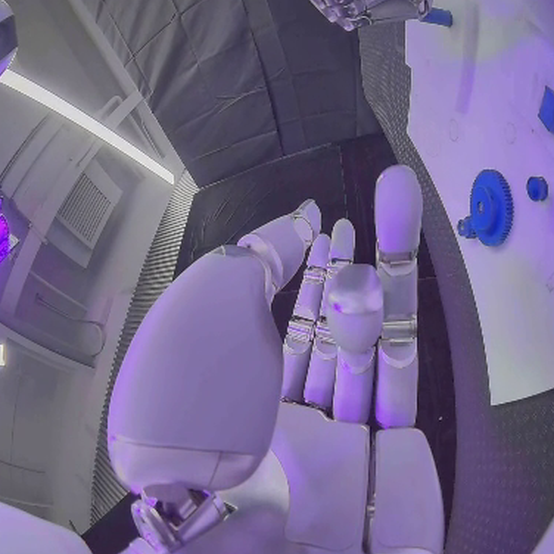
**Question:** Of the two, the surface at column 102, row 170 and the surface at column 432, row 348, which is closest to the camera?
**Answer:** The surface at column 432, row 348, by the look of it.

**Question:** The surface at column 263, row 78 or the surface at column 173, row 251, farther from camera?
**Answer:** The surface at column 173, row 251 sits farther back.

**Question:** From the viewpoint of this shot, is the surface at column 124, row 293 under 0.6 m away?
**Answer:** nope

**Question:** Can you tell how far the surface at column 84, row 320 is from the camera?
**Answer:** Somewhere near 1.32 m.

